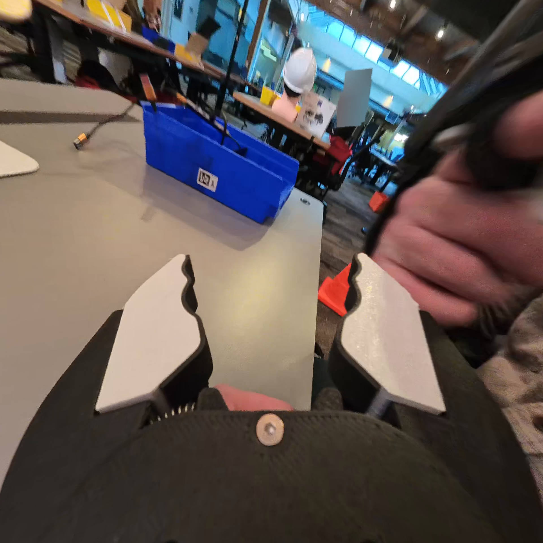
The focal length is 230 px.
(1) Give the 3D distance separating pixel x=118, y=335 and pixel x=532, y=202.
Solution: approximately 6.4 inches
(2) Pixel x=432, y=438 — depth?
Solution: approximately 2.0 inches
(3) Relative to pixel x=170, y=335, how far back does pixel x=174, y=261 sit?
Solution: approximately 1.5 inches
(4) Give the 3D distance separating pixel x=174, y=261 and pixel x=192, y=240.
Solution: approximately 9.6 inches
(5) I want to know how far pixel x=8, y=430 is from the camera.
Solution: approximately 5.5 inches
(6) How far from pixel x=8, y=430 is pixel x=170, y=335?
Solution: approximately 6.4 inches
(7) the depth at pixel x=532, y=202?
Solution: approximately 3.6 inches
